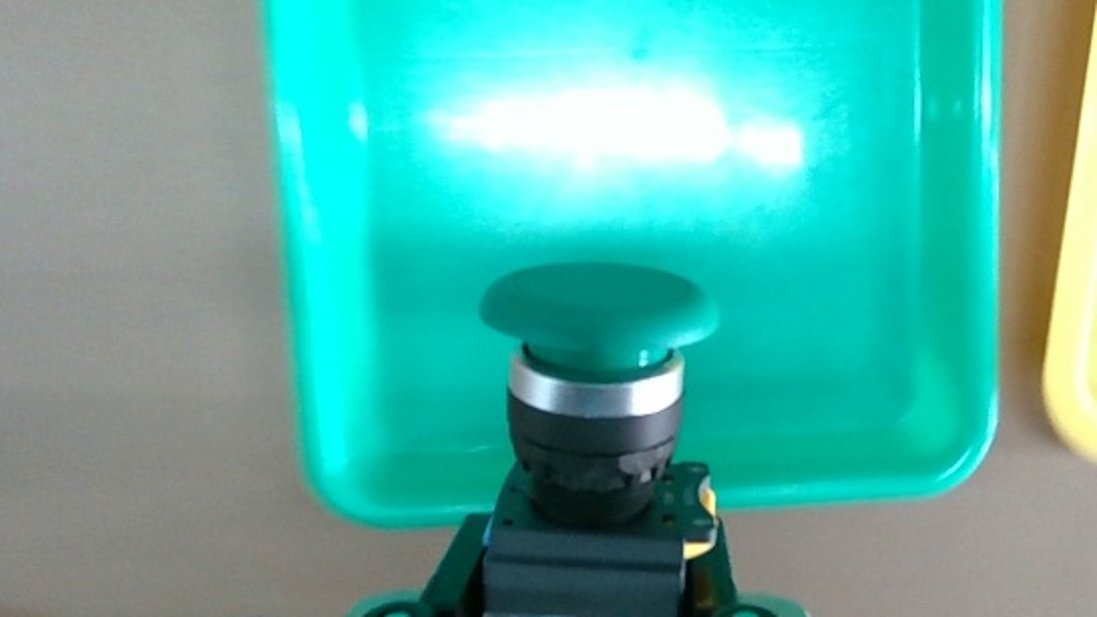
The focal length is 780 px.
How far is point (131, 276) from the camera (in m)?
0.286
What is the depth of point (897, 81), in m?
0.293
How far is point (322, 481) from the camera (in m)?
0.274
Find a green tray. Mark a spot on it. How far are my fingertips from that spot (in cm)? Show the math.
Where the fingertips would meet: at (596, 563), depth ≈ 16.4 cm
Green tray: at (676, 35), depth ≈ 28.6 cm
Ahead = object depth − fingertip depth = 28.6 − 16.4 = 12.2 cm
Right of the fingertips ≈ 2.1 cm
Down from the fingertips ≈ -15.0 cm
Straight-line distance = √(ahead² + right² + down²) = √(12.2² + 2.1² + (-15.0)²) = 19.4 cm
